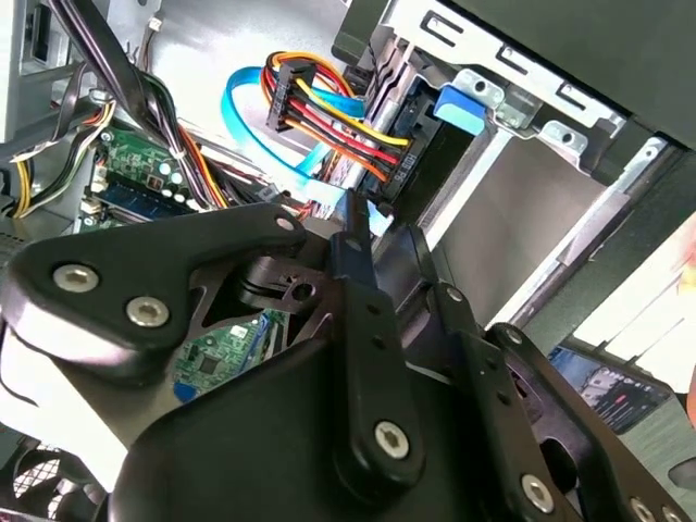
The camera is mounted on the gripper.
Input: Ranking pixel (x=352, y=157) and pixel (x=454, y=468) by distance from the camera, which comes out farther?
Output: Pixel (x=352, y=157).
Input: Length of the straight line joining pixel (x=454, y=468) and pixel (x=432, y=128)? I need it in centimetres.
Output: 11.0cm.
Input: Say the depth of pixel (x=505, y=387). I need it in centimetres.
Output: 8.9cm.
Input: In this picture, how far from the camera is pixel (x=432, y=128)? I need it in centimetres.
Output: 14.8cm.
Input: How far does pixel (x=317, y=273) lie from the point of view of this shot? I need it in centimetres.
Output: 11.3cm.
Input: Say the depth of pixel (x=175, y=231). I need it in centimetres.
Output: 8.7cm.
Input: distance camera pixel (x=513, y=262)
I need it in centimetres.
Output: 21.7cm.
